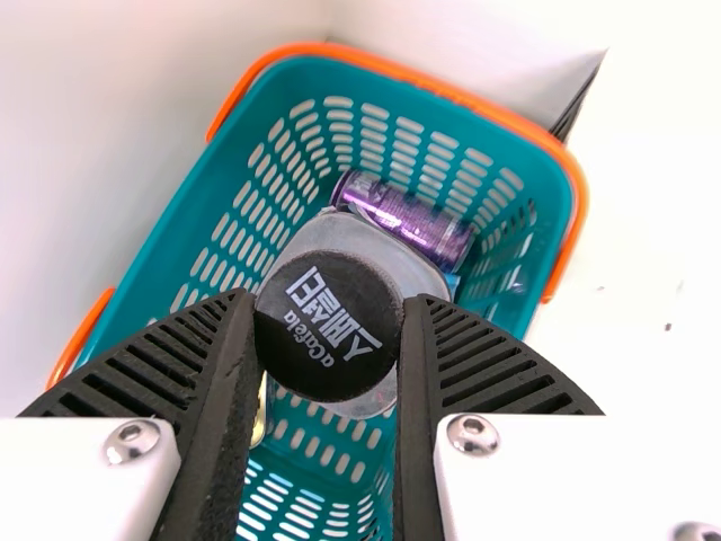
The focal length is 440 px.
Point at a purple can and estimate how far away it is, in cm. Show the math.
Pixel: (434, 231)
Opposite edges: (339, 179), (466, 254)
Size in the image = sqrt((466 - 339)^2 + (254 - 179)^2) = 147 px
Physical size ≈ 15.3 cm
Depth = focal length * physical size / size in the image = 440 * 15.3 / 147 = 45.8 cm
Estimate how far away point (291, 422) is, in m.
0.463
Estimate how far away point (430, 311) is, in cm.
11.3
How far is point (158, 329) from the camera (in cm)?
10.1
